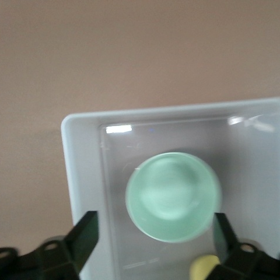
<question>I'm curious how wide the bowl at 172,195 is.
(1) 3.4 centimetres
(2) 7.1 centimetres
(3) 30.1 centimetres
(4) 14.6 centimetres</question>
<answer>(4)</answer>
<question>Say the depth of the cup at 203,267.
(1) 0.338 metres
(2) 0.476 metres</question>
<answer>(1)</answer>
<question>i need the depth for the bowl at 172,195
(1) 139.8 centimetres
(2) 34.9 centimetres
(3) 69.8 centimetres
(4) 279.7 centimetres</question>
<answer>(2)</answer>
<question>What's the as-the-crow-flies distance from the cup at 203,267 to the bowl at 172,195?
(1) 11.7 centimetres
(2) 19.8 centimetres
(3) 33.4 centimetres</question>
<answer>(1)</answer>
